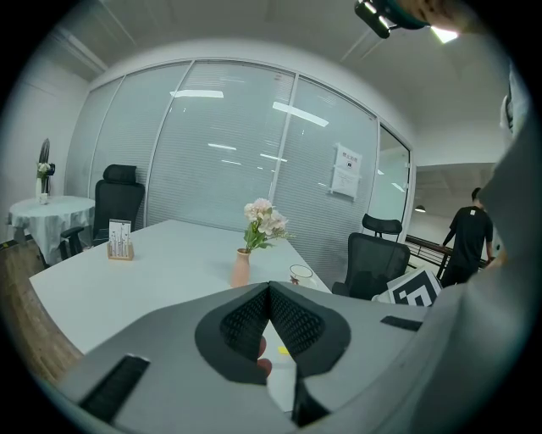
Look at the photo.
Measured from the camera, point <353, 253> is 33.9 inches away.
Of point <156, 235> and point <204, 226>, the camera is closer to point <156, 235>.
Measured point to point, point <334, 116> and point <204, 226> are 64.6 inches apart.
